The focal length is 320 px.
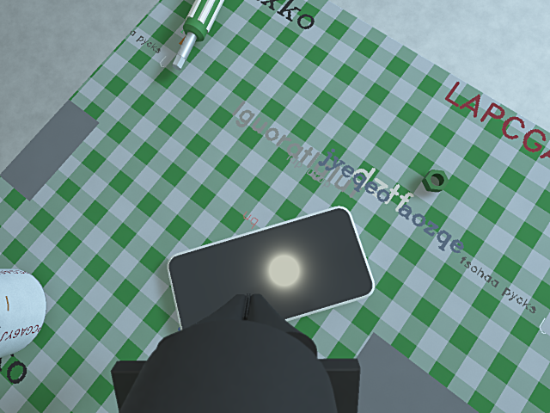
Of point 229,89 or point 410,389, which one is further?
point 229,89

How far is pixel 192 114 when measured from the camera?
0.936 ft

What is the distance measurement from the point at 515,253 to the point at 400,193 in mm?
98

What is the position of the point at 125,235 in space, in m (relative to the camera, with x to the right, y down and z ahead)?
(-0.124, 0.024, 0.267)

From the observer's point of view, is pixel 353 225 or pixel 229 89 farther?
pixel 229 89

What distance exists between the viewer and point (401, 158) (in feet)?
0.884

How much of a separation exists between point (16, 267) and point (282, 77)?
276 mm

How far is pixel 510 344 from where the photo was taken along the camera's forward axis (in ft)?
0.783

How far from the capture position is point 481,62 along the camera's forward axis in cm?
112.3

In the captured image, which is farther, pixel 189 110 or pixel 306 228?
pixel 189 110

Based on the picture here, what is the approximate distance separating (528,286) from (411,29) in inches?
46.69

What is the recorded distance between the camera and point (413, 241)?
256mm

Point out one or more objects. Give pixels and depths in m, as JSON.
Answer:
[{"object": "phone", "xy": [275, 268], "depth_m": 0.248}, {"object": "nut", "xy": [439, 176], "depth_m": 0.261}, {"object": "screwdriver", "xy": [197, 27], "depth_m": 0.280}]

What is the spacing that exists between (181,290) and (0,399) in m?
0.161

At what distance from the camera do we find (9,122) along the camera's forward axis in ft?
3.786

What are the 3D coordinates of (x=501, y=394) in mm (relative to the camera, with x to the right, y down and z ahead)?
(164, 136, 233)

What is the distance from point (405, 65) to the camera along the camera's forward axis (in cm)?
28.6

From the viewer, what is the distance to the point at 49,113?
1.154 metres
